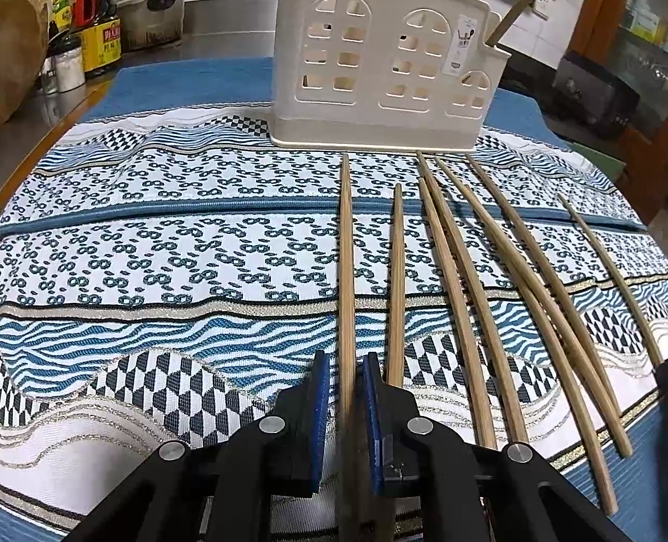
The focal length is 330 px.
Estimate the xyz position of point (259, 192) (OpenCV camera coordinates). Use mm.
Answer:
(-45, -47, 190)

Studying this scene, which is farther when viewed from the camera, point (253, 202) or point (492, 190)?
point (492, 190)

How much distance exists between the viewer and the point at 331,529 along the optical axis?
0.086 meters

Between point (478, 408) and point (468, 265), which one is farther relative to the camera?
point (468, 265)

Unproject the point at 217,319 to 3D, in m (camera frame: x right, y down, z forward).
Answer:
(-0.050, 0.020, 0.133)

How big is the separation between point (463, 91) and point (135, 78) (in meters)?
0.401

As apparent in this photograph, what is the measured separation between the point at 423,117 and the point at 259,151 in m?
0.132

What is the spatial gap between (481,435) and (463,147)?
0.251 metres

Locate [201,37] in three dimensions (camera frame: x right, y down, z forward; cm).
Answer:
(-38.1, -66.2, 69.3)

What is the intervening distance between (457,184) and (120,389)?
24.2cm

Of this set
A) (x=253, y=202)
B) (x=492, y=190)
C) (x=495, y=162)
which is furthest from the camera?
(x=495, y=162)

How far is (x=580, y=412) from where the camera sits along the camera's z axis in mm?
119

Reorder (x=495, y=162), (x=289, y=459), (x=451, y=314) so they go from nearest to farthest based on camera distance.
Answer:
(x=289, y=459) → (x=451, y=314) → (x=495, y=162)

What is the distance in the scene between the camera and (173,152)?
21.2 centimetres

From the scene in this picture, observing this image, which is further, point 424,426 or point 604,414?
point 604,414

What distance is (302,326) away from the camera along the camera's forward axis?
0.457 feet

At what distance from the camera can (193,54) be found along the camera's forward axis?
53.6cm

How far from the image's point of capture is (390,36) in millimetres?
178

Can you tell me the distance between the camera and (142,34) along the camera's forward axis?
1.780 ft

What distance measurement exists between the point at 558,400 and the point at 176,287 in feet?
0.644

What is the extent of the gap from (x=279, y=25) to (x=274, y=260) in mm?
161

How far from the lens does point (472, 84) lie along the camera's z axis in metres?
0.220

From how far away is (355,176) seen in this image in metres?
0.215
